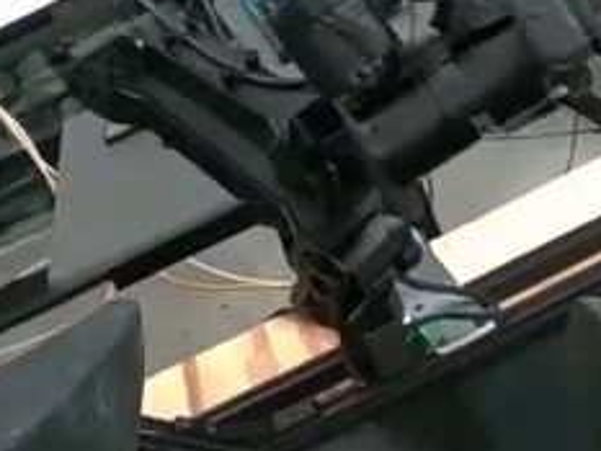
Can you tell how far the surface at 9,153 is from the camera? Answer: 3.512 m
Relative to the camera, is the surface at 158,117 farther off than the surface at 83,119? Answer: no
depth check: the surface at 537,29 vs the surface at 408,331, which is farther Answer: the surface at 408,331
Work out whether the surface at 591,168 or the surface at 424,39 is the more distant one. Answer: the surface at 591,168
